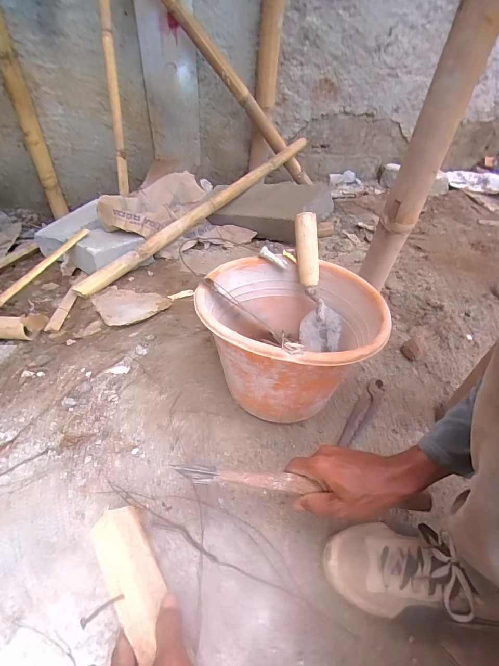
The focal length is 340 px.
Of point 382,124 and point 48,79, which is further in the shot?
point 382,124

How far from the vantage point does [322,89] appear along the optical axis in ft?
5.193

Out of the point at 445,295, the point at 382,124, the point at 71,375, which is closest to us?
the point at 71,375

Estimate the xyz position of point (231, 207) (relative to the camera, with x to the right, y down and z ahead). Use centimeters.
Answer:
(-7.3, -49.2, 134.4)

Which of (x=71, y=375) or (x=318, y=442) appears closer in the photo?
(x=318, y=442)

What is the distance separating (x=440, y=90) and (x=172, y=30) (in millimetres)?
1352

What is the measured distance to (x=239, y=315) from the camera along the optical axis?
63.4 cm

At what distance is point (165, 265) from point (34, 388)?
635mm

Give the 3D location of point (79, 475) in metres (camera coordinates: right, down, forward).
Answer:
(-0.256, 0.215, 0.516)

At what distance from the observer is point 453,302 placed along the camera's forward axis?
2.953 ft

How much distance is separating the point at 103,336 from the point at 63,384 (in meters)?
0.189

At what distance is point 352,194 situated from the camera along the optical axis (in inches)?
71.84

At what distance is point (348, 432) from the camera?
584 mm

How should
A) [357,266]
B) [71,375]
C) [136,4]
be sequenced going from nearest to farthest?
[71,375] → [357,266] → [136,4]

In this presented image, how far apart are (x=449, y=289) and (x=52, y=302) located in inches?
45.97

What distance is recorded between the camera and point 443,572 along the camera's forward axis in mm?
381

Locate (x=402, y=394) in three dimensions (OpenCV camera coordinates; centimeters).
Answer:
(28.8, 11.6, 64.5)

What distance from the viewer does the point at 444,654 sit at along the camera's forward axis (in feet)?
1.308

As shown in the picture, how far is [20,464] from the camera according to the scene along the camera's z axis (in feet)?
1.790

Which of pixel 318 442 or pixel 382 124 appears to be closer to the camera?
pixel 318 442

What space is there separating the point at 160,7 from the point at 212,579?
1817 mm

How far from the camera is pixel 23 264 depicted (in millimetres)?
1337

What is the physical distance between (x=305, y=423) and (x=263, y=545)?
0.197 meters
